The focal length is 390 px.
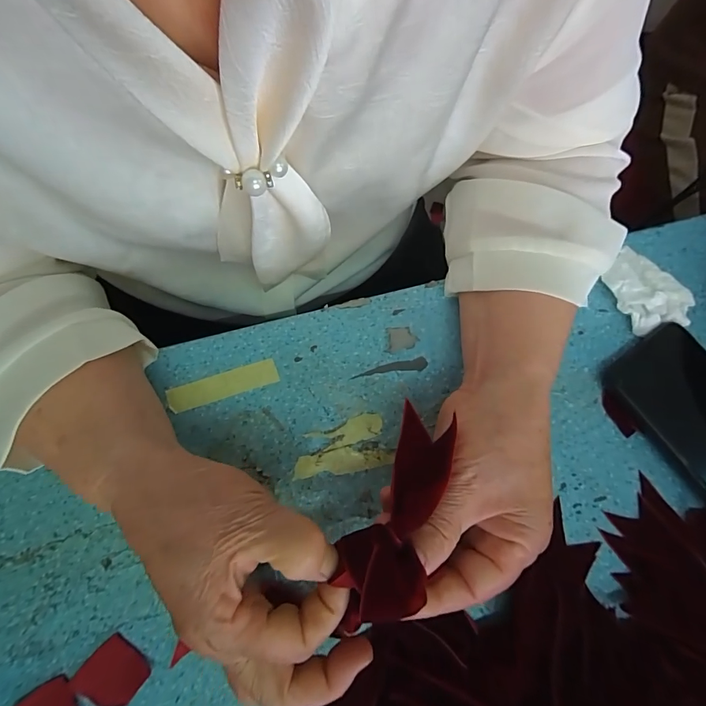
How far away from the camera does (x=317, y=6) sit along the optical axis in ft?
0.40

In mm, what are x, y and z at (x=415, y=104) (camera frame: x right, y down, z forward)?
(31, -124, 190)

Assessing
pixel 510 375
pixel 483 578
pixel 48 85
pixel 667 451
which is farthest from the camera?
pixel 667 451

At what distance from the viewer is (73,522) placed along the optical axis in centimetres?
25.3

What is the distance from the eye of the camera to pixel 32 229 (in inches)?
8.25

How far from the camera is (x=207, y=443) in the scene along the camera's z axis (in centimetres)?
26.6

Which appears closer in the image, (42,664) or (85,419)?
(85,419)

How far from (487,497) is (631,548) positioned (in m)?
0.15

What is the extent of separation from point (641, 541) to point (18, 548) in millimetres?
400

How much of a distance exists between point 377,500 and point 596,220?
0.23 meters

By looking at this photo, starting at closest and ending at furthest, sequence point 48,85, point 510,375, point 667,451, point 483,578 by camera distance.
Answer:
point 48,85
point 483,578
point 510,375
point 667,451

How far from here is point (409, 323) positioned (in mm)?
292

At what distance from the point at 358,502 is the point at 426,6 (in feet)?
0.87

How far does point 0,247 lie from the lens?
0.675 ft

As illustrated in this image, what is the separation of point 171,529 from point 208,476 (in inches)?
1.05

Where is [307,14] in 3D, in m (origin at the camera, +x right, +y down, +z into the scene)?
(-0.015, -0.111, 0.125)

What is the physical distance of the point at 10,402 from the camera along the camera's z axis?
0.672ft

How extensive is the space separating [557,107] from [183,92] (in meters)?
0.20

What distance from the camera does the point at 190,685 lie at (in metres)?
0.24

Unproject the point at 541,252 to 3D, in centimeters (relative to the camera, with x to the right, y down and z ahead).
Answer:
(11.4, -6.1, 23.5)

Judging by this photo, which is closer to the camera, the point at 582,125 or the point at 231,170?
the point at 231,170

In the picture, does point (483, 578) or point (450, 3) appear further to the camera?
point (483, 578)

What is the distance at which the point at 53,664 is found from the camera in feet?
0.77
